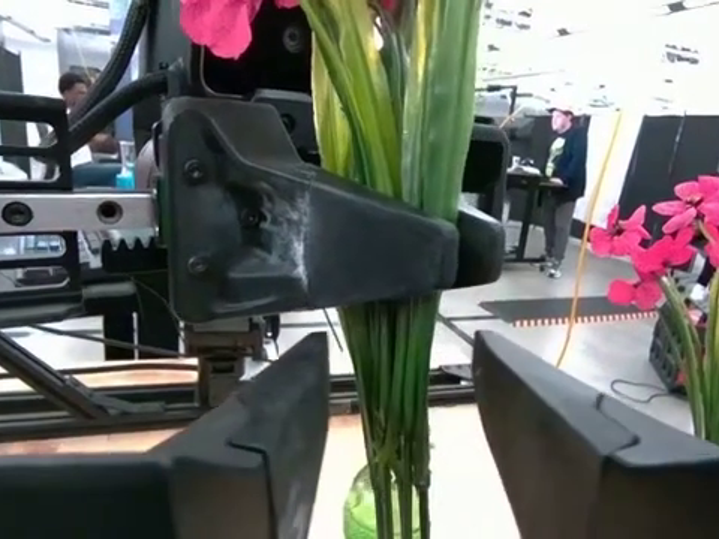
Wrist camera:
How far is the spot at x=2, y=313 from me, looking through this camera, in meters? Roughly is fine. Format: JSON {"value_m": 0.12}
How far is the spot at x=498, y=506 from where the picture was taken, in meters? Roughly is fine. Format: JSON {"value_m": 0.49}
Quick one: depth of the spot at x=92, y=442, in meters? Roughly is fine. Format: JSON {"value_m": 0.53}
